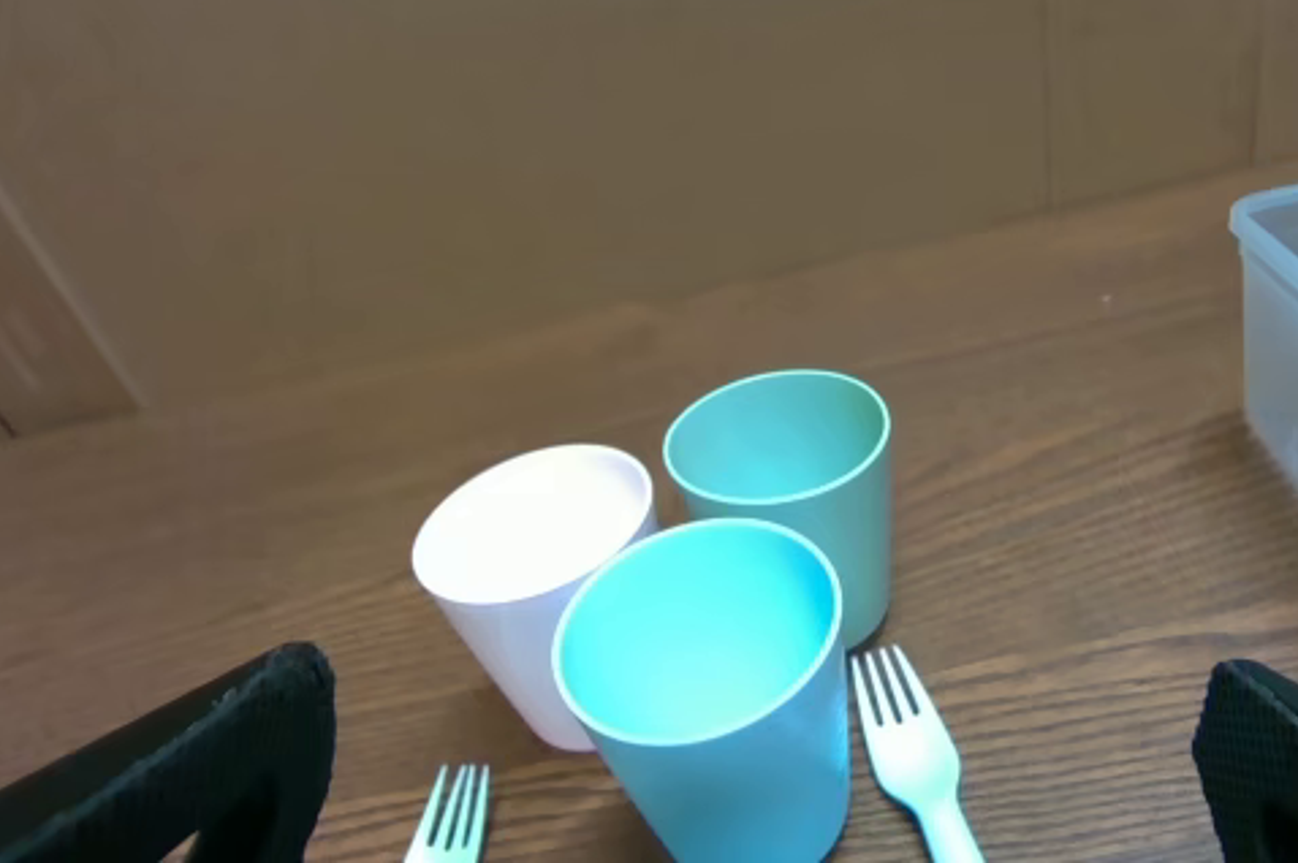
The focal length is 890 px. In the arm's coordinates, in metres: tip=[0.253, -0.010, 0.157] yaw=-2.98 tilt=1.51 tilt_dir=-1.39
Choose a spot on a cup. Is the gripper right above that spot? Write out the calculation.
Cup: at (528, 527)
Where the gripper would land: below the picture
Offset right in the picture ~ -0.105 m
Offset up in the picture ~ 0.170 m
Picture right, in the arm's axes = (cos(yaw), sin(yaw)) = (cos(-2.98), sin(-2.98)) = (-0.987, -0.161)
Picture up, in the arm's axes = (-sin(yaw), cos(yaw)) = (0.161, -0.987)
Move = offset right * picture right + offset up * picture up = -0.105 * (-0.987, -0.161) + 0.170 * (0.161, -0.987) = (0.131, -0.151) m
Goal = tip + move = (0.253, -0.010) + (0.131, -0.151) = (0.384, -0.161) m
Length of the move = sqrt(0.131**2 + (-0.151)**2) = 0.200 m
Lined up (within 0.02 m)? 0.200 >= 0.02, so no
